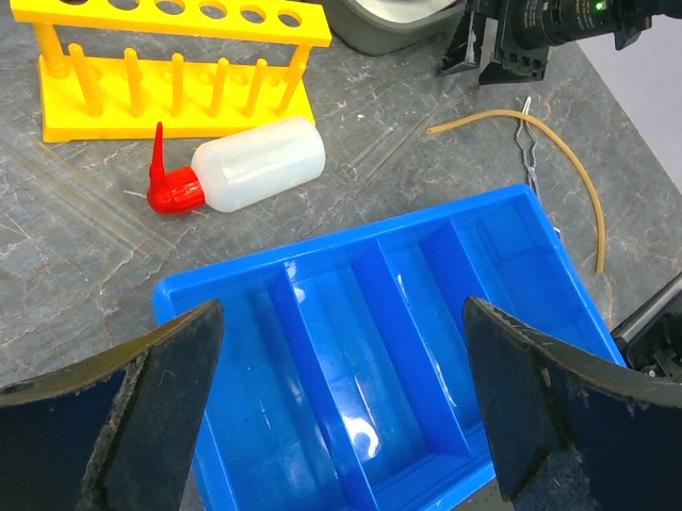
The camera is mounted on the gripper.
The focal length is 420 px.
How far apart are the spot at pixel (31, 281) and the spot at pixel (645, 356) in real space, point to point?
620mm.
How much distance separates the camera from the spot at pixel (632, 478)?
64mm.
Find the real distance, not the image one, between the spot at pixel (587, 377) and the spot at pixel (582, 415).
7mm.
Depth check: which is nearer the camera, the spot at pixel (582, 415) or the spot at pixel (645, 356)?
The spot at pixel (582, 415).
How far is the spot at pixel (57, 330) from where the picture was taken?
292mm.
Tell me if the spot at pixel (31, 281) is nearer to the camera than 500mm.
Yep.
Tell me the distance from the viewpoint to the spot at pixel (587, 377).
78mm.
How far back from the lens is the spot at pixel (403, 396)?
362mm.
